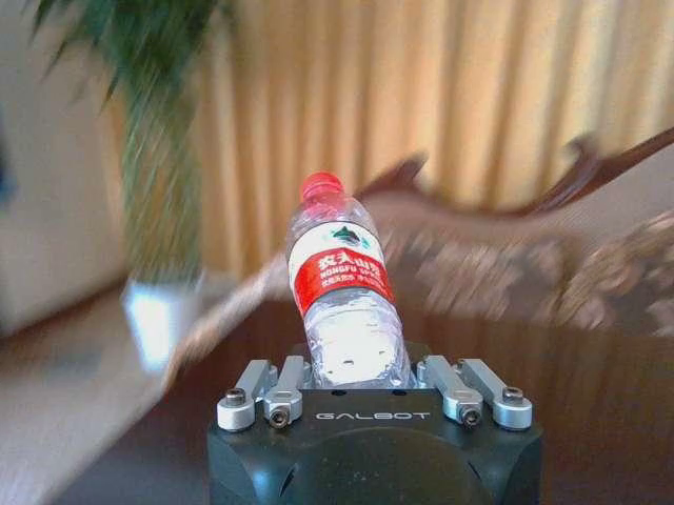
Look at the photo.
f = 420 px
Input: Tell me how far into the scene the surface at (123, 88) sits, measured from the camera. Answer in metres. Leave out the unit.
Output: 1.508
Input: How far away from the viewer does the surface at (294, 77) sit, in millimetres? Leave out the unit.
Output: 2068
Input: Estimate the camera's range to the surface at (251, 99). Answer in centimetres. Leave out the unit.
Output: 214.6
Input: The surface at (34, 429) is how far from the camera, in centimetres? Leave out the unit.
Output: 142.4
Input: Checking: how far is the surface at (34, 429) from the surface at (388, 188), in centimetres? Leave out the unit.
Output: 152.0
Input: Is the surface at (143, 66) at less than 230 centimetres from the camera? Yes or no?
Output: yes
